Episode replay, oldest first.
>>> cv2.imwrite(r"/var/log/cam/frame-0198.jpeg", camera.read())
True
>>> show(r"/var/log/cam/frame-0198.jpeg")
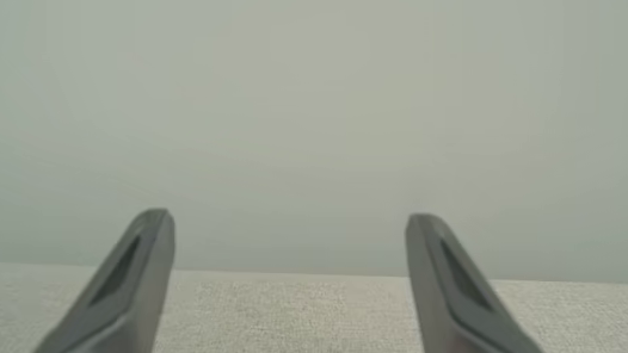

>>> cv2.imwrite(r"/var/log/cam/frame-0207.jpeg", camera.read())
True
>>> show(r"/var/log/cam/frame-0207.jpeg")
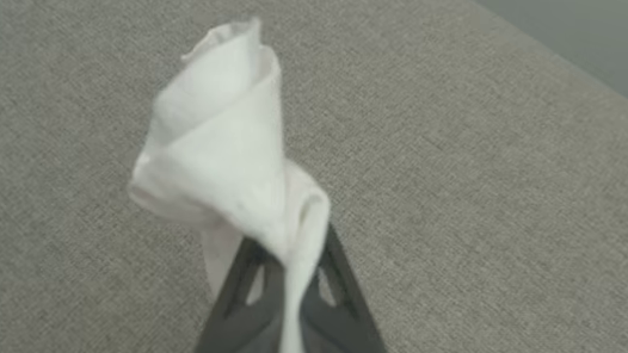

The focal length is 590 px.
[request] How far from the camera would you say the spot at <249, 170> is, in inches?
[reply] 3.7 inches
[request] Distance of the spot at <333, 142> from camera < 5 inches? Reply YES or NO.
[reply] NO
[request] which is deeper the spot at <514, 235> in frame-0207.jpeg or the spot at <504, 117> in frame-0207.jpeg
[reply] the spot at <504, 117> in frame-0207.jpeg
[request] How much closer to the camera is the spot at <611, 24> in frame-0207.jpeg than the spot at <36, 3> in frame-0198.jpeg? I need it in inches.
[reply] 3.2 inches
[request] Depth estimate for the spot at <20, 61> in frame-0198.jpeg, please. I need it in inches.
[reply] 23.3 inches
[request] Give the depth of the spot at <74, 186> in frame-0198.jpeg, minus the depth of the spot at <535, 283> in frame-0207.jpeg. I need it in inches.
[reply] 16.1 inches
